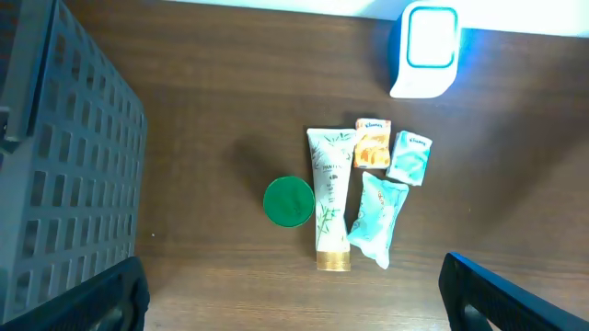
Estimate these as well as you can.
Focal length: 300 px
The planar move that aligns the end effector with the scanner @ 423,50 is 18.8 cm to the right and 3.3 cm up.
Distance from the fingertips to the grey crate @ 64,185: 25.8 cm.
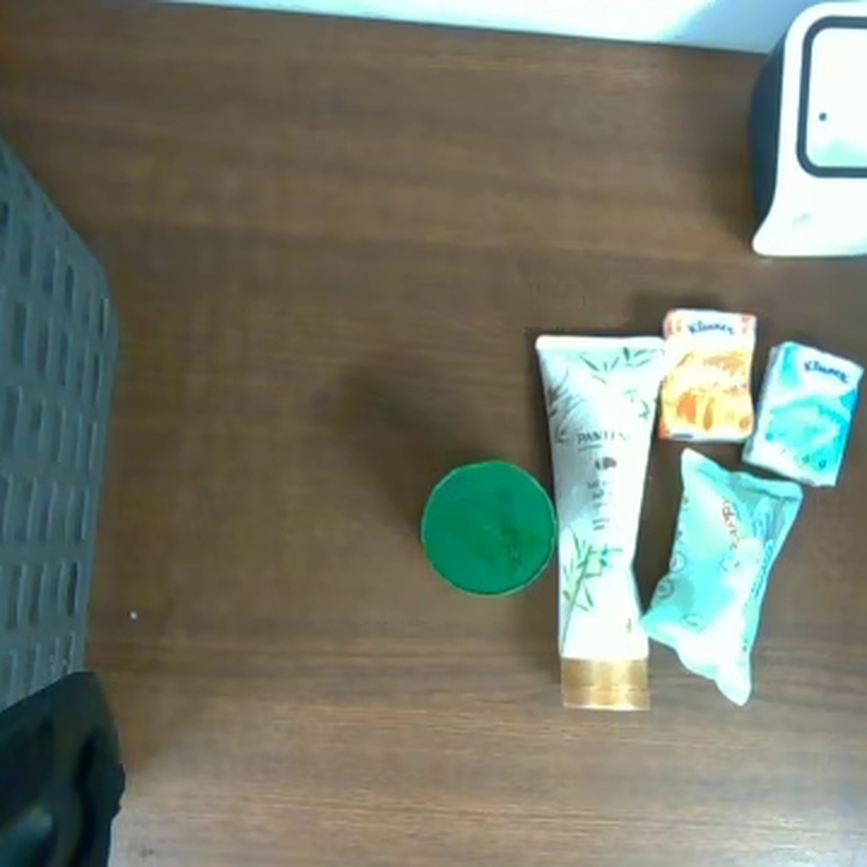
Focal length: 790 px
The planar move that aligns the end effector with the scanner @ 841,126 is 18.7 cm to the right and 3.6 cm up.
